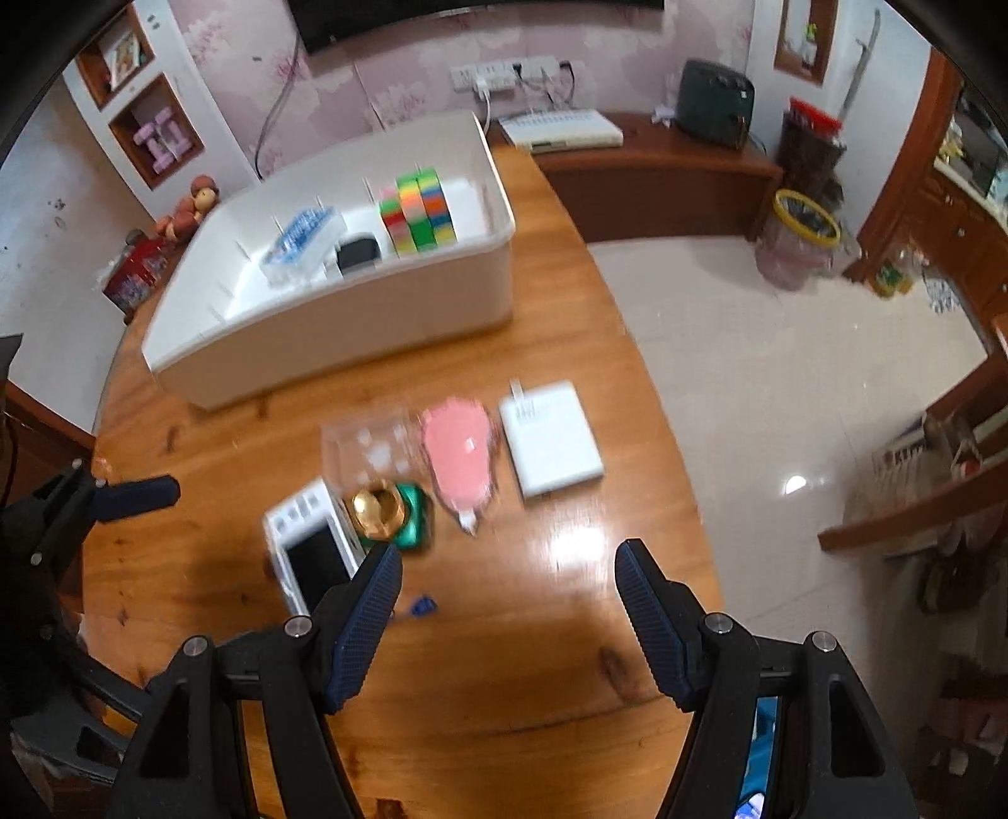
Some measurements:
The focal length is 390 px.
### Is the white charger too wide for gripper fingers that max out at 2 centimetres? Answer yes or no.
Yes

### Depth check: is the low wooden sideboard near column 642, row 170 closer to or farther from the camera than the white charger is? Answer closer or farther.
farther

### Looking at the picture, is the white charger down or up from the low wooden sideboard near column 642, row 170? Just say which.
down

